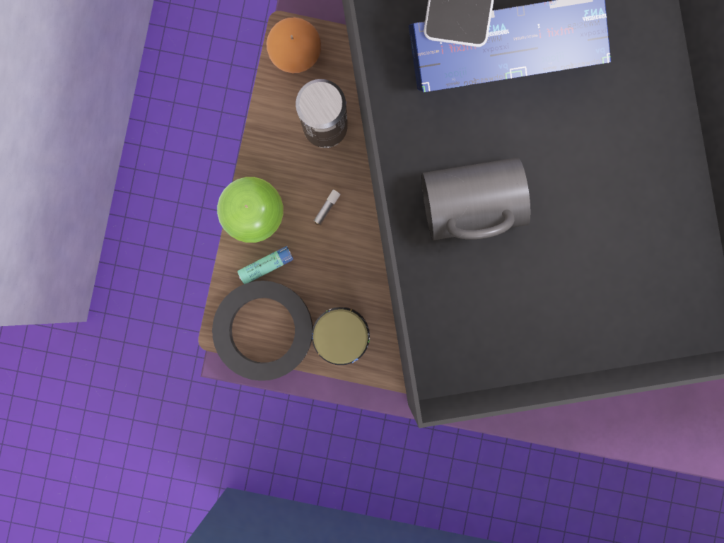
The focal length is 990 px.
From the camera, how far is the battery @ [327, 207]? Answer: 1.161 metres
Is the separation between the mug @ [476, 199] and the camera under 0.5 metres? Answer yes or no. Answer: no
camera to the jar @ [341, 336] distance pls Answer: 1.053 metres
Estimate depth: the spot at pixel [553, 26]. Answer: 1.100 metres
